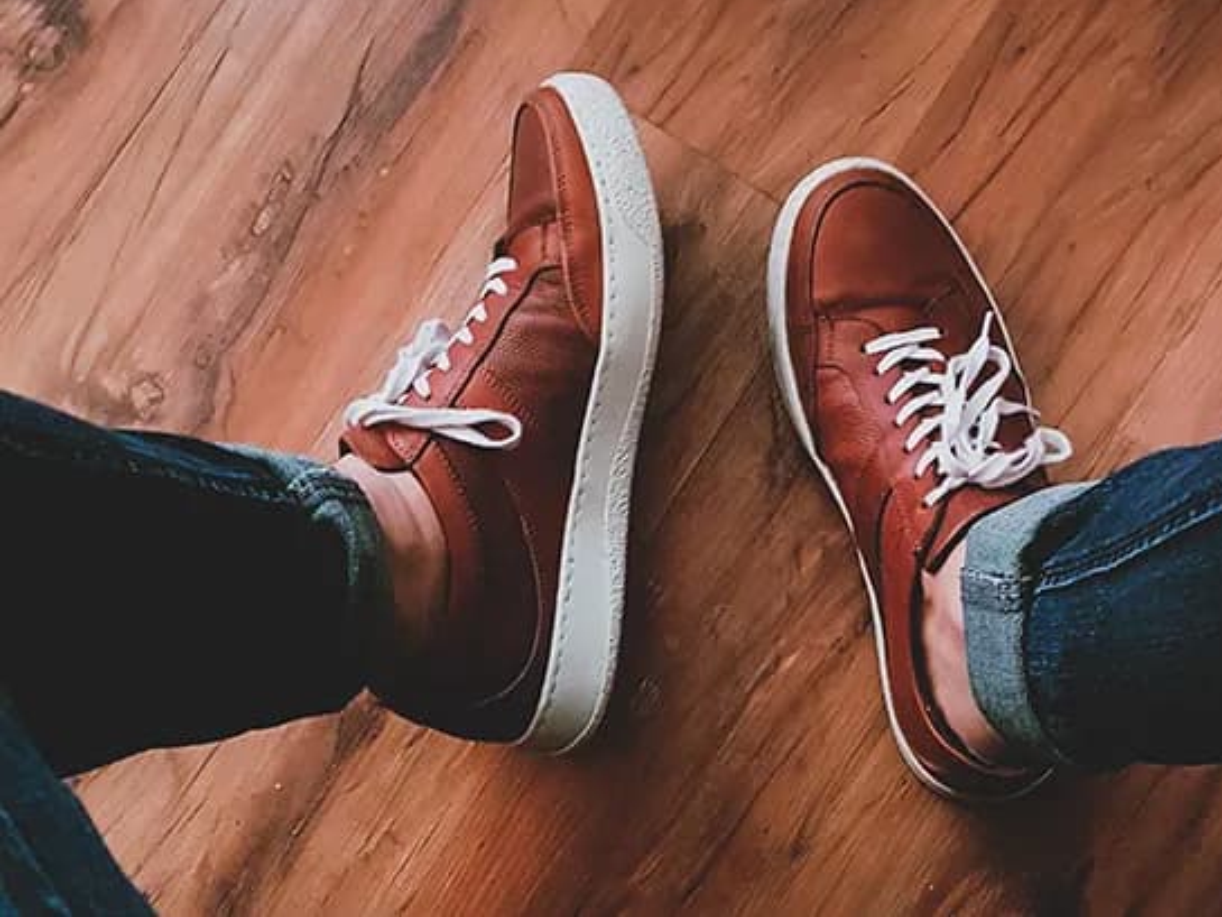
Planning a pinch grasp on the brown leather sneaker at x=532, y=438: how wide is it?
Best guess: 0.126 metres.
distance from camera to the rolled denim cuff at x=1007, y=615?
It's about 0.865 metres away.
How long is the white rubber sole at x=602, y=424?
0.285 metres.
